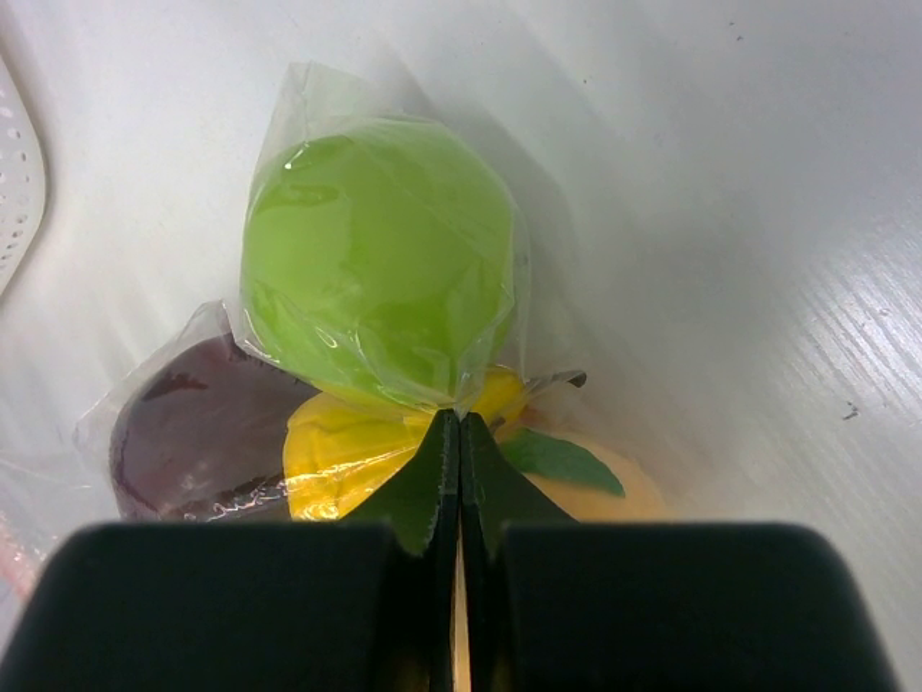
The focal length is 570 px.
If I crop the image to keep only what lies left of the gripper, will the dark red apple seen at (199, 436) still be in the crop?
yes
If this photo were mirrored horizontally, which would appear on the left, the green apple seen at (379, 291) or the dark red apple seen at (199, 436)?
the green apple
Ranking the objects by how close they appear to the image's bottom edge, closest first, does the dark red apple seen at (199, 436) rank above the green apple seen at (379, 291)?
yes
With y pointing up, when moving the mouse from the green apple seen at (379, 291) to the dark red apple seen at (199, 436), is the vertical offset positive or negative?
negative
